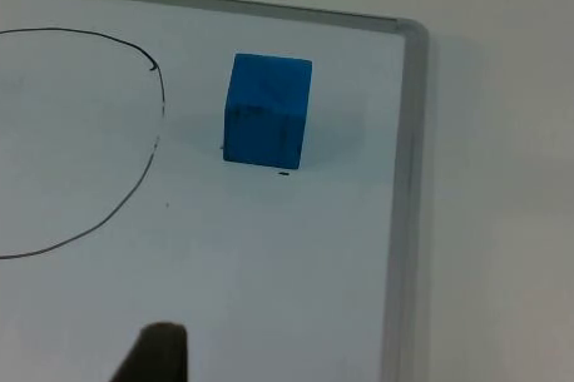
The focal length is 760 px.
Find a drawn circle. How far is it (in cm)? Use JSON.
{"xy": [28, 135], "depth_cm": 50.4}
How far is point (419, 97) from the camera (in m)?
0.527
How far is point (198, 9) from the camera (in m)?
0.589
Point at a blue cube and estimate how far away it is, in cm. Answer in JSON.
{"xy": [267, 93], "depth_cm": 45.5}
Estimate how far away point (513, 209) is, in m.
0.467
